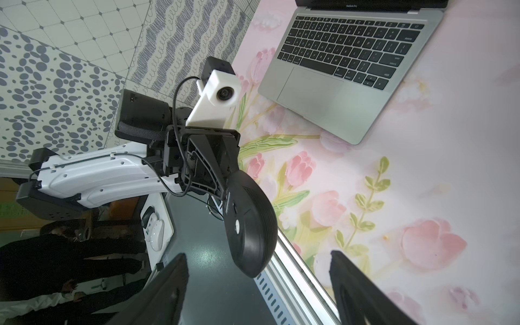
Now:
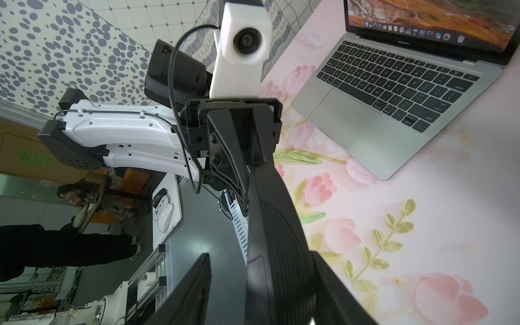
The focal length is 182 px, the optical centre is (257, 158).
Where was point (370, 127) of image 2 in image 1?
[335, 96]
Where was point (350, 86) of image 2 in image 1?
[310, 60]
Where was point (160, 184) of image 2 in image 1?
[146, 204]
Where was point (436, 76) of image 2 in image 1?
[386, 32]
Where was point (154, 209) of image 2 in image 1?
[145, 229]
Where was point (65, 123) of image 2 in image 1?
moved
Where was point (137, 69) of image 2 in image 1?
[89, 88]
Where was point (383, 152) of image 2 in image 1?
[351, 118]
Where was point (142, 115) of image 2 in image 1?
moved
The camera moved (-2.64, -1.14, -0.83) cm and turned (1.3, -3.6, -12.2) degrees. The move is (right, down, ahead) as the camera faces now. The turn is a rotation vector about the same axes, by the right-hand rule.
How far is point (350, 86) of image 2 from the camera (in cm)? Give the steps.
Same point in image 1: (310, 60)
Lens distortion: small, but non-square pixels can throw off triangulation
Depth by eye: about 41.0 cm
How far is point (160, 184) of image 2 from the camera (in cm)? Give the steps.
Same point in image 1: (146, 204)
Lens distortion: small
Corrected for the turn = (146, 204) rotated by (-1.3, 3.6, 12.2) degrees = (153, 184)
Parallax in x = 153 - 160 = -7 px, too small to triangulate
Depth by eye: about 95.3 cm
